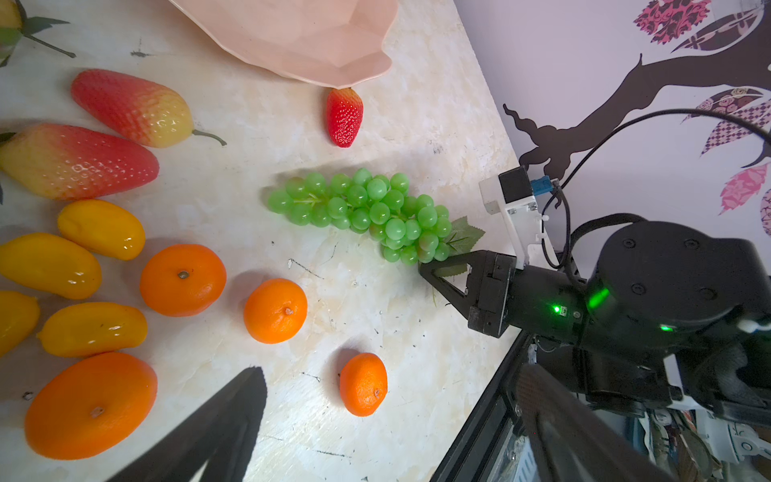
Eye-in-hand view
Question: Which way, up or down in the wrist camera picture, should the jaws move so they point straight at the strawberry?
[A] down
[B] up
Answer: [B] up

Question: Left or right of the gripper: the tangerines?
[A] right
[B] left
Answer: [B] left

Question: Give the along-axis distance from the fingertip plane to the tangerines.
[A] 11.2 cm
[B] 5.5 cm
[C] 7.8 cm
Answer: [C] 7.8 cm

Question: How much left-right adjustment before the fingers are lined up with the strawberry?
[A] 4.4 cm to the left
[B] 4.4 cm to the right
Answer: [A] 4.4 cm to the left

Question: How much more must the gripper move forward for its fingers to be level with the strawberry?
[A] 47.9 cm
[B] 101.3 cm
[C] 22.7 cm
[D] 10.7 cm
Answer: [C] 22.7 cm

